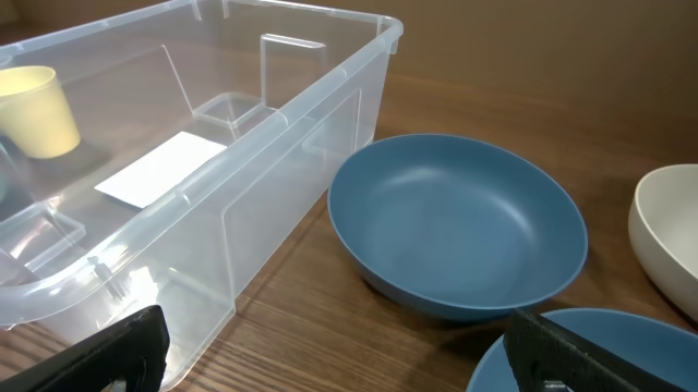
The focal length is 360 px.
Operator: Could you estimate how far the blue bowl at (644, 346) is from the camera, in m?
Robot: 0.206 meters
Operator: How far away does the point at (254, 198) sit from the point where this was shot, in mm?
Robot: 234 millimeters
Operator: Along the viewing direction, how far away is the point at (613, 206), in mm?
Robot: 356 millimeters
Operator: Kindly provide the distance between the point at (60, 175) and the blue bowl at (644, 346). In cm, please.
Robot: 49.2 centimeters
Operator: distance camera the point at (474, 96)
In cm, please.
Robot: 54.1 centimeters
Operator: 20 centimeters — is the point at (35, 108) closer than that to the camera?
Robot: no
